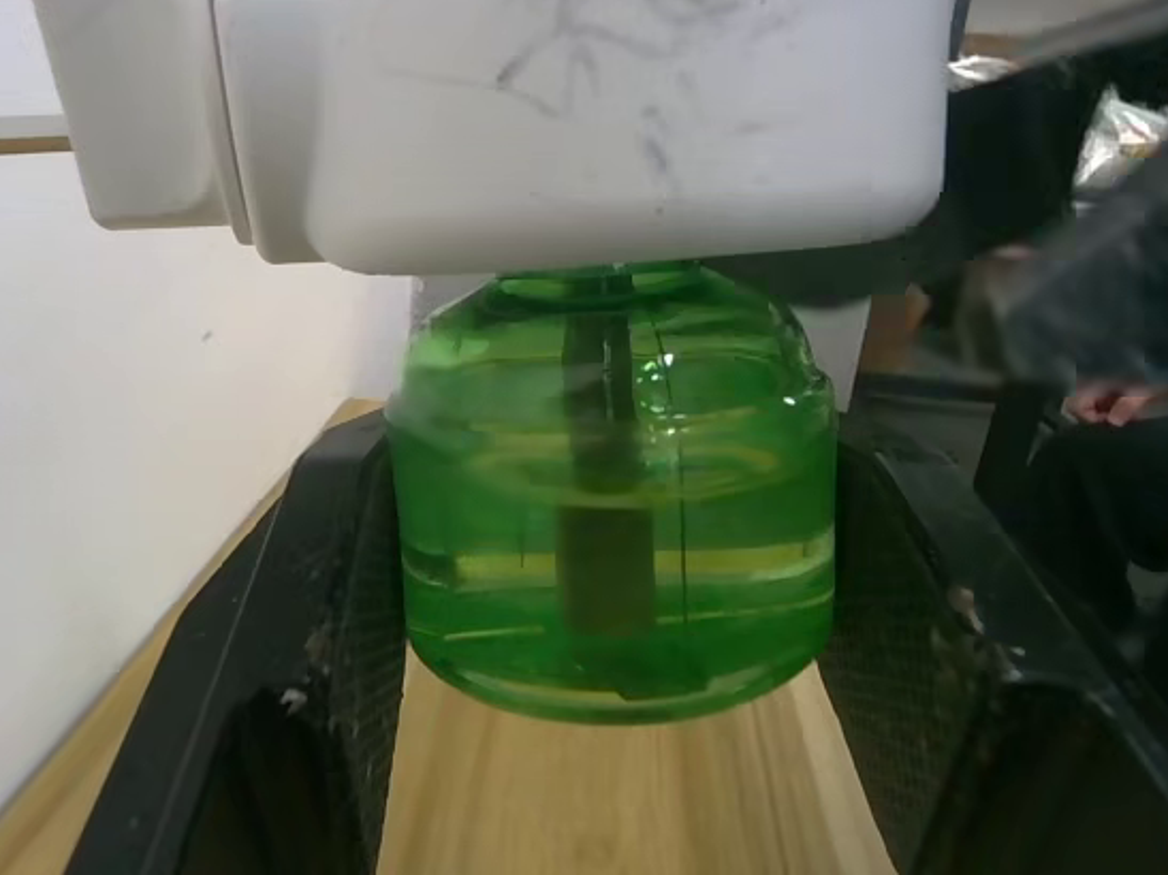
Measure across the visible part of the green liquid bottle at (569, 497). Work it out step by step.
Real size ≈ 3.8 cm
Endpoints: (397, 508), (834, 482)
Size in the image = √((834 − 397)² + (508 − 482)²) = 438 px
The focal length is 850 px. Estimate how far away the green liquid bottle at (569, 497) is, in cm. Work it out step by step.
Depth = focal length × real size / size in the image = 850 × 3.8 / 438 = 7.4 cm
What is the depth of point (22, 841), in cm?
23.1
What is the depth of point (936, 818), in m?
0.06
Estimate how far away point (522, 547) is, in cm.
7.1
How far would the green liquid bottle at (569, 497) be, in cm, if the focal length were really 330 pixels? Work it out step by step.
Depth = focal length × real size / size in the image = 330 × 3.8 / 438 = 2.9 cm
